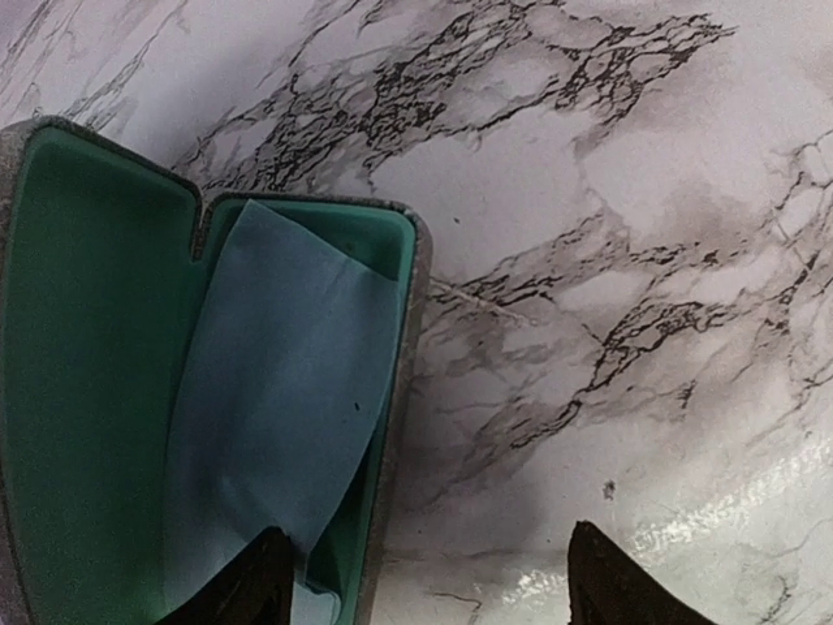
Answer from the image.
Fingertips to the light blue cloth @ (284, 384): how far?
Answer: Approximately 5 cm
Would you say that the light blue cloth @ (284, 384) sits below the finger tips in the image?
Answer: No
